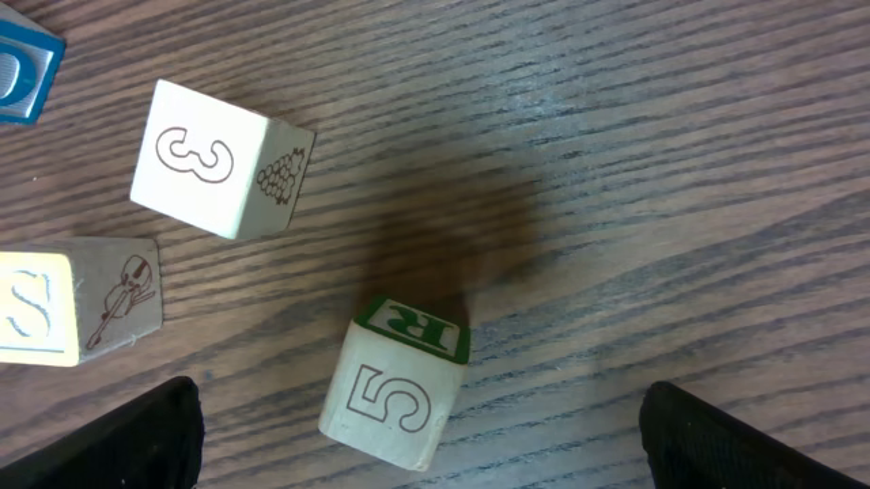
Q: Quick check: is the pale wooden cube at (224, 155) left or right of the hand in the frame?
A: left
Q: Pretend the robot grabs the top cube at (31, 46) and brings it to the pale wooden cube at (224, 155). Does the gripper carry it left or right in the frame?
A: right
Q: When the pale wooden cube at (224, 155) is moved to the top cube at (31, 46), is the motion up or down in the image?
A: up
